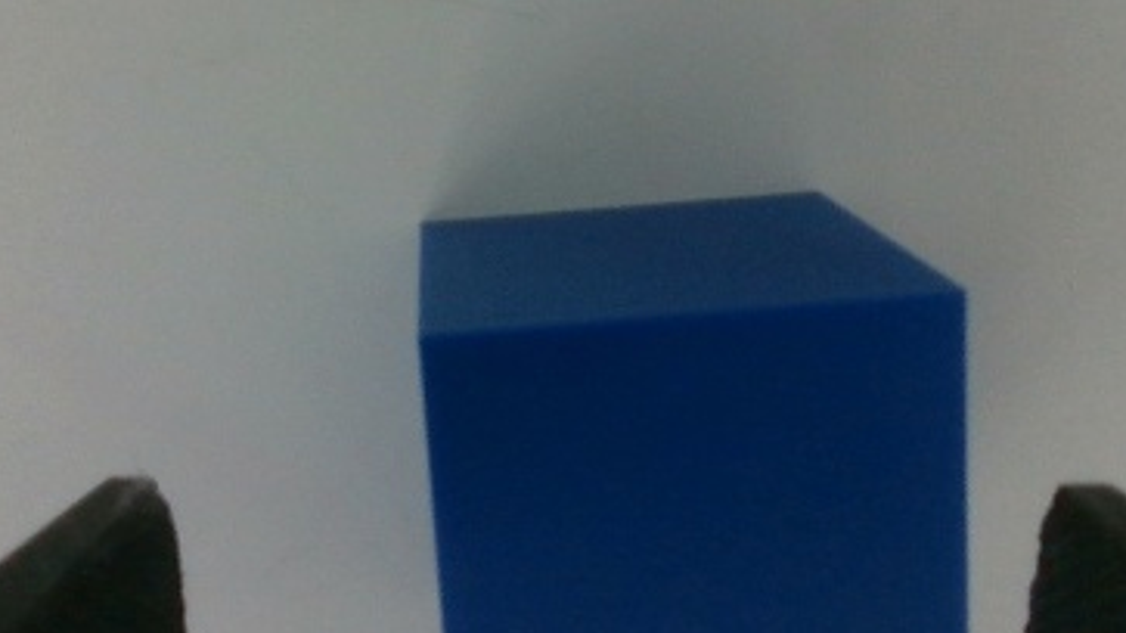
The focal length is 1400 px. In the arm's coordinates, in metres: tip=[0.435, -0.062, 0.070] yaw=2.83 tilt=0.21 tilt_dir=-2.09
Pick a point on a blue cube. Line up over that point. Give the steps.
Blue cube: pixel (696, 470)
Where the gripper would land: (600, 526)
Gap right in the image ≈ 0.009 m
Gap up in the image ≈ 0.005 m
Image right, in the arm's axes = (cos(yaw), sin(yaw)) = (cos(2.83), sin(2.83)) = (-0.952, 0.307)
Image up, in the arm's axes = (-sin(yaw), cos(yaw)) = (-0.307, -0.952)
Move = gap right * image right + gap up * image up = 0.009 * (-0.952, 0.307) + 0.005 * (-0.307, -0.952) = (-0.010, -0.002) m
Goal = tip + move = (0.435, -0.062) + (-0.010, -0.002) = (0.425, -0.064) m
Length of the move = sqrt((-0.010)^2 + (-0.002)^2) = 0.010 m
Already lined up (within 0.02 m)? 0.010 < 0.02, so yes
